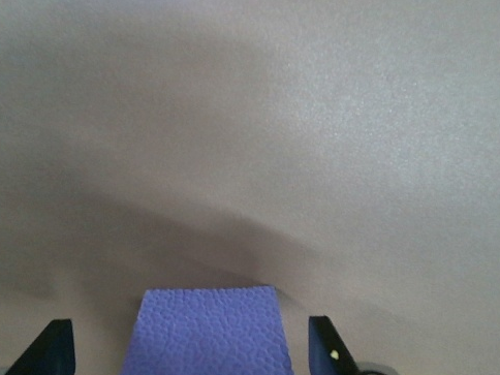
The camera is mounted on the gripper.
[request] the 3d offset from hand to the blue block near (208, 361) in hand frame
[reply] right 0.7 centimetres; down 0.2 centimetres; back 2.4 centimetres
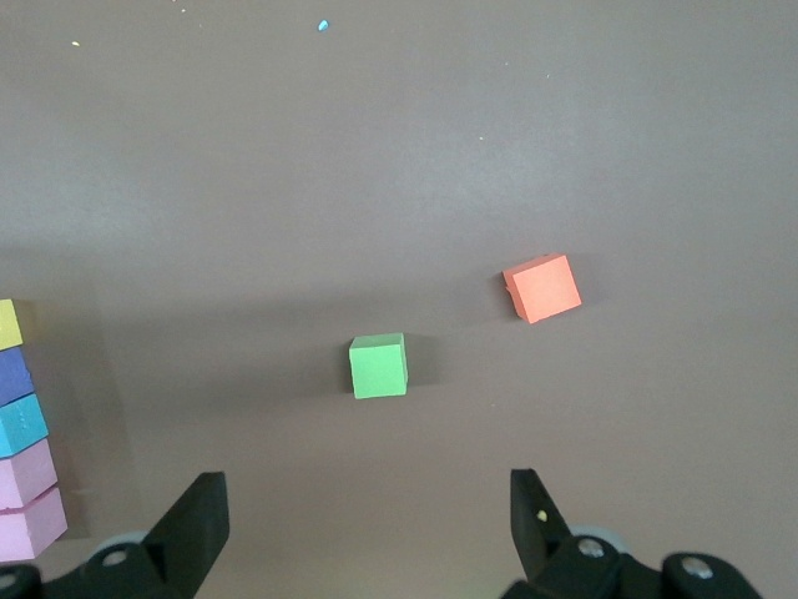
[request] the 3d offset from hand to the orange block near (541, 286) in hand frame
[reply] right 16.8 centimetres; up 3.3 centimetres; forward 37.1 centimetres
